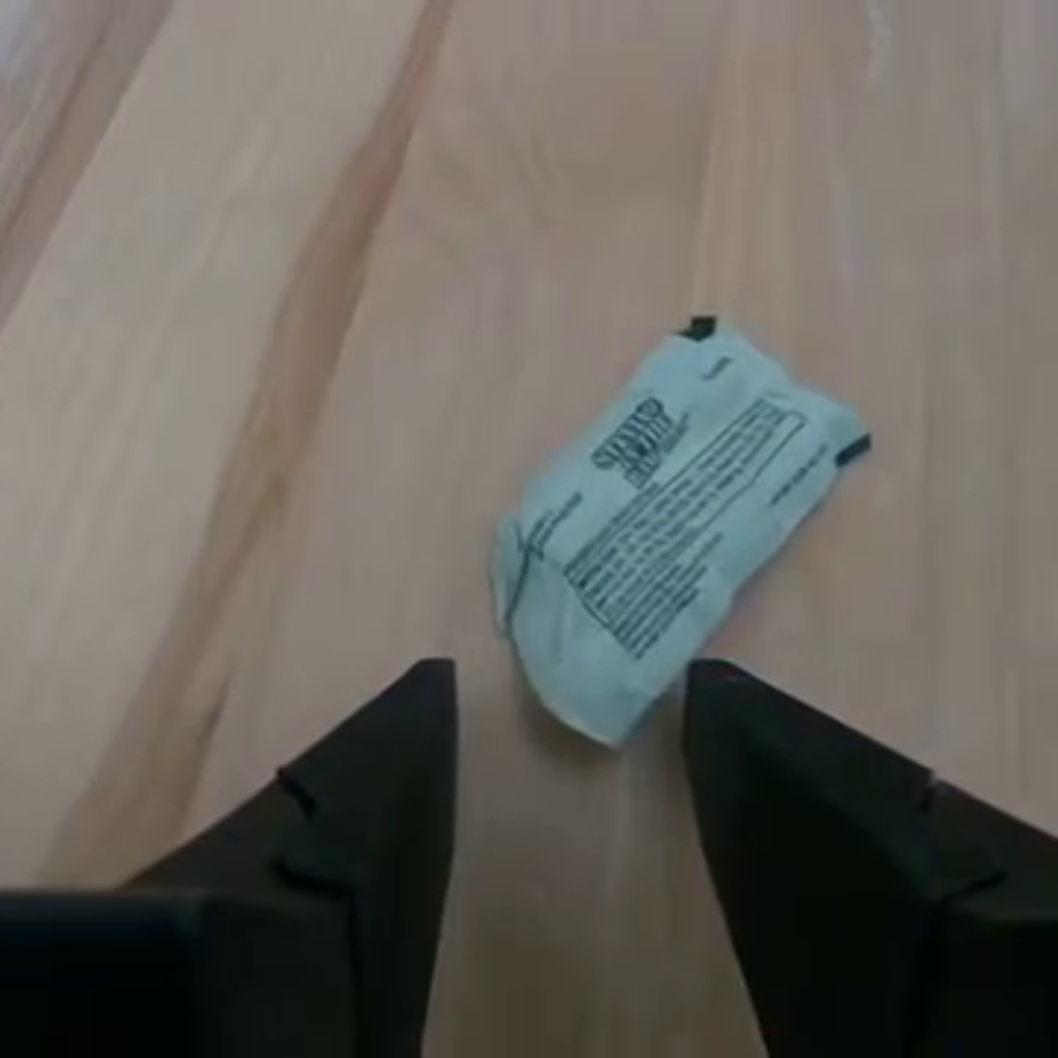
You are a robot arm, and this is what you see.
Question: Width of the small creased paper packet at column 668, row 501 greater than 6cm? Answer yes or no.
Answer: No

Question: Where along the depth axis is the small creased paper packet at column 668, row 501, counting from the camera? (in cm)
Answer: 12cm

